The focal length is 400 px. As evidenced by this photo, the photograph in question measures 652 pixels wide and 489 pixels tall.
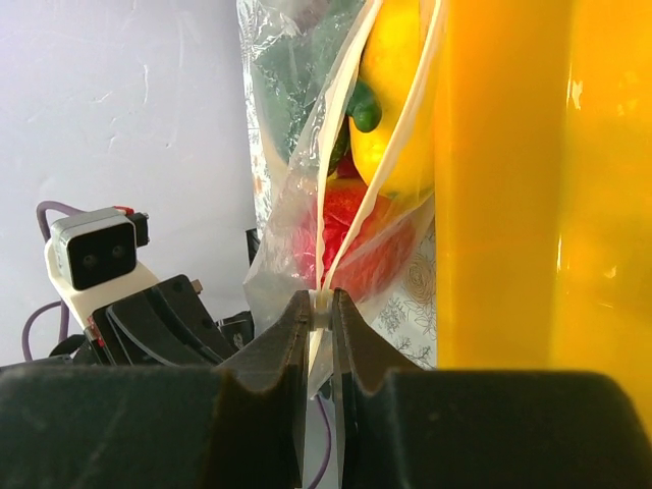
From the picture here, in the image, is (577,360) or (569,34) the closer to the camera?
(569,34)

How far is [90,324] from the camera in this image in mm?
238

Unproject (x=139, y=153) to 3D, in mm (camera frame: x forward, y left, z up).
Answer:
(639, 301, 154)

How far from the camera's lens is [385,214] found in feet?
0.559

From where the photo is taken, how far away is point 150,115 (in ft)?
2.059

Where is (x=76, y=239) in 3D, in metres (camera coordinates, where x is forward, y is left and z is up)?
(0.229, 0.144, 0.005)

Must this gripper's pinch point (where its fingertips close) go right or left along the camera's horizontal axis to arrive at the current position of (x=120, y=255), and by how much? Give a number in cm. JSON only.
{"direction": "left", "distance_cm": 13.2}

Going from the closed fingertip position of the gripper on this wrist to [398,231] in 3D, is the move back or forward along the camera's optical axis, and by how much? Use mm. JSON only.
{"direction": "forward", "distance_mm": 32}

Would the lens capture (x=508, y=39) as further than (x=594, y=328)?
No

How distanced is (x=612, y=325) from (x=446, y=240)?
0.263ft

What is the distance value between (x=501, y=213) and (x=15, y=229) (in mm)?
703

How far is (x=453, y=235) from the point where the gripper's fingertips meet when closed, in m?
0.057

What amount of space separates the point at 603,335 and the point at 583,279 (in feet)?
0.082

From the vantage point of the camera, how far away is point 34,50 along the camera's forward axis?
1.785 ft

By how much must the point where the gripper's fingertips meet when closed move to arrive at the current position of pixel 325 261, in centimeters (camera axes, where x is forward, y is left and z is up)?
(1.4, -0.1, 1.4)

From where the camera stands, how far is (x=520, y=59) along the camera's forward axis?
150mm

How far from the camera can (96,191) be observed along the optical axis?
2.073 ft

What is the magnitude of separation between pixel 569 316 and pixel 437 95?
11.8 centimetres

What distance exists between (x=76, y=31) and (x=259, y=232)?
15.46 inches

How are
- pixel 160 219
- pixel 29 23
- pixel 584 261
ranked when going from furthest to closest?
pixel 160 219 → pixel 29 23 → pixel 584 261

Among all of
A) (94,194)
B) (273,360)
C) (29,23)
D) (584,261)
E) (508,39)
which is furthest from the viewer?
(94,194)

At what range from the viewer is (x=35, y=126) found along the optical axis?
22.52 inches

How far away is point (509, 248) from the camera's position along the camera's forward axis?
0.167 metres

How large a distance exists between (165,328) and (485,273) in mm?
182

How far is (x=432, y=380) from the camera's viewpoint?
0.034 meters

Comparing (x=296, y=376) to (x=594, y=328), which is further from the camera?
(x=594, y=328)

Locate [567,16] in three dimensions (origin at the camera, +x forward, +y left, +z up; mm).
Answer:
(155, -95, 91)
